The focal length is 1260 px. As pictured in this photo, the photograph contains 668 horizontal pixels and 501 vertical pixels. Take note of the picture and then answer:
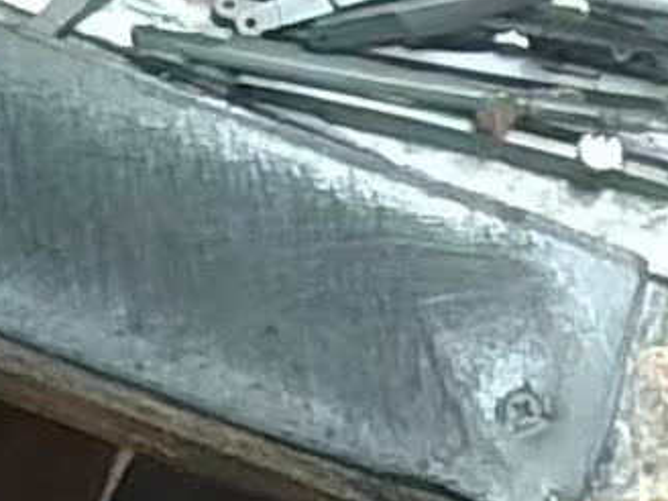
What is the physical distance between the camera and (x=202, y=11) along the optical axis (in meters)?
0.266

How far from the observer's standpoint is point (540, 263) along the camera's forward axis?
24.4cm

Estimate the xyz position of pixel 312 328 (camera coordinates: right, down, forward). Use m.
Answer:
(-0.004, 0.015, 0.235)

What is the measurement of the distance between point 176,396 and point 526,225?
7.5 cm

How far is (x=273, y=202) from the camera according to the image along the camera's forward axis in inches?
9.49

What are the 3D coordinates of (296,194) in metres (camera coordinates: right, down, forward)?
(-0.007, -0.011, 0.242)

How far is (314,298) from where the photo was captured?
237 millimetres

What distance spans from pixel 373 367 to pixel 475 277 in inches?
1.05

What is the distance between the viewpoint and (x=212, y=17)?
0.265 m

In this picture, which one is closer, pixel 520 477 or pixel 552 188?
pixel 520 477

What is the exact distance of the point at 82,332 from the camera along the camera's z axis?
0.227 meters

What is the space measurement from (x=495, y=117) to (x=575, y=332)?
4.6 cm

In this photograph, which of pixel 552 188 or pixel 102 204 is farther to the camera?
pixel 552 188

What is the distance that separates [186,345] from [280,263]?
0.079 feet

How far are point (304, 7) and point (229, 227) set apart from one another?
5.1 cm

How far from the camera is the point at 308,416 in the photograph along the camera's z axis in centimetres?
22.7

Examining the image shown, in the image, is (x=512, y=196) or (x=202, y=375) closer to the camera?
(x=202, y=375)

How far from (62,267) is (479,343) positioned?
79 millimetres

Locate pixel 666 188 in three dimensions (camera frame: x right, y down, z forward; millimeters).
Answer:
(66, -12, 262)

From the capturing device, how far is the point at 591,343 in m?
0.240

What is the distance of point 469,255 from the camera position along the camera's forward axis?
0.797 ft
